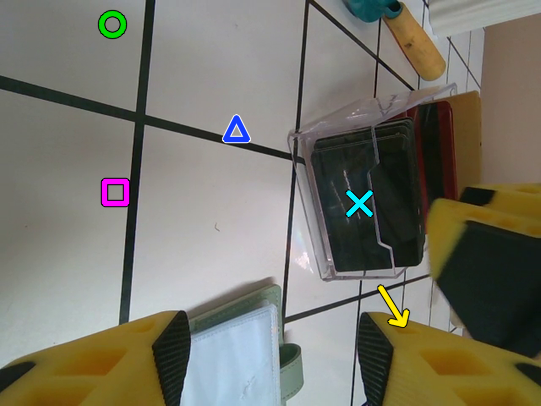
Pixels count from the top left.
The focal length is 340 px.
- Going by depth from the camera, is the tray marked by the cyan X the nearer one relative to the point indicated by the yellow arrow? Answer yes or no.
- no
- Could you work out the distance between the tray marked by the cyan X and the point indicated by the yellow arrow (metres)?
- 0.135 meters
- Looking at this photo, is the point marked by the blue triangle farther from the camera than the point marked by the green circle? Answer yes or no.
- yes
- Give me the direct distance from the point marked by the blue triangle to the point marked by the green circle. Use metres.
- 0.068 meters
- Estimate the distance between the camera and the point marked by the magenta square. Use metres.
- 0.126 meters
